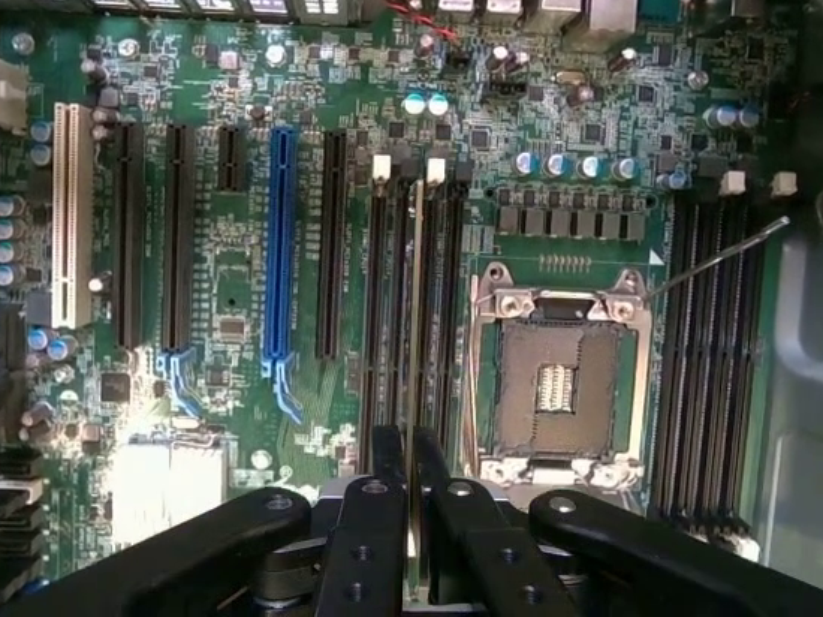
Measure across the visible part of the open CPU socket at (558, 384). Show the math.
True size ≈ 6.2 cm
Opposite edges: (497, 381), (645, 390)
Size in the image = √((645 - 497)² + (390 - 381)²) = 148 px
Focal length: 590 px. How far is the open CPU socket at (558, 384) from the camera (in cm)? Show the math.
Depth = focal length × true size / size in the image = 590 × 6.2 / 148 = 24.7 cm
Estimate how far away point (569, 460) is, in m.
0.24
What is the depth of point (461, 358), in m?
0.24
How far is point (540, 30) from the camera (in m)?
0.23
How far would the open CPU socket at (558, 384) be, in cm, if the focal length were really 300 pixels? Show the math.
Depth = focal length × true size / size in the image = 300 × 6.2 / 148 = 12.6 cm
